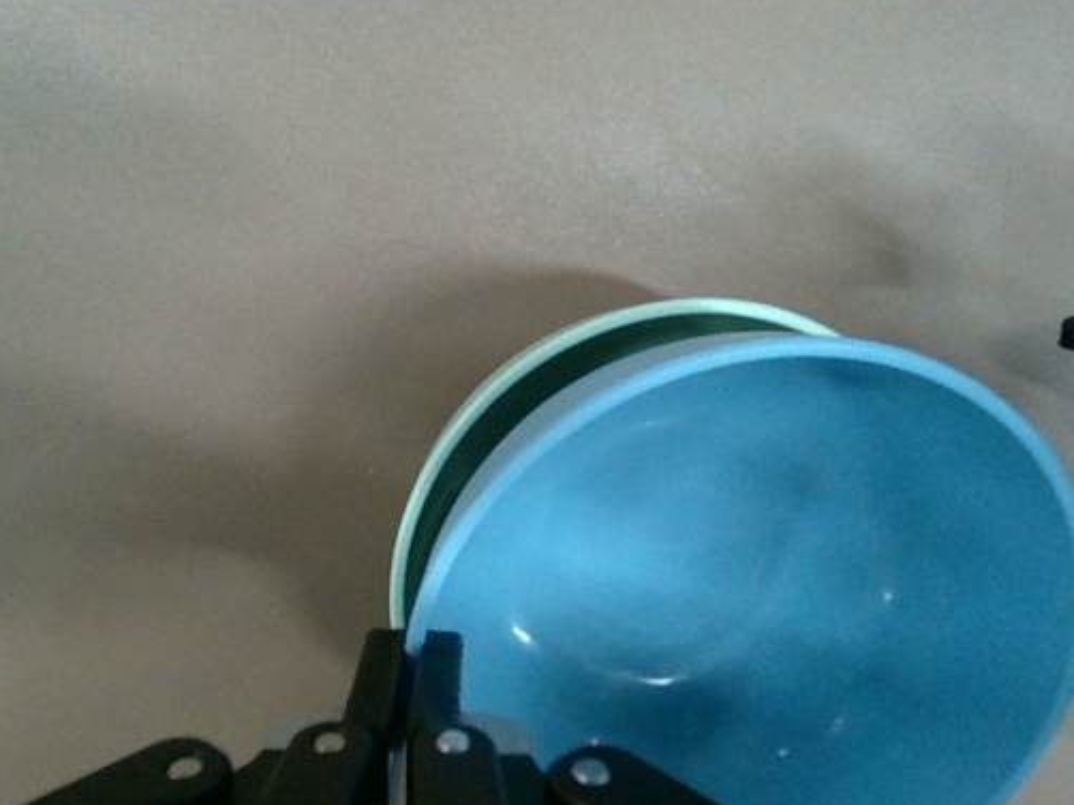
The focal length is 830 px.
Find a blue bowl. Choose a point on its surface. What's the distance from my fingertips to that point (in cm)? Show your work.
Where the fingertips would meet: pixel (412, 710), depth ≈ 16.4 cm
Blue bowl: pixel (784, 568), depth ≈ 19.7 cm
Ahead = object depth - fingertip depth = 19.7 - 16.4 = 3.3 cm
Right of the fingertips ≈ 8.6 cm
Down from the fingertips ≈ -2.1 cm
Distance = √(ahead² + right² + down²) = √(3.3² + 8.6² + (-2.1)²) = 9.4 cm
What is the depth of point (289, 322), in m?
0.216
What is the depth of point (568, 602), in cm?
19.9
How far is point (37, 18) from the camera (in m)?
0.192
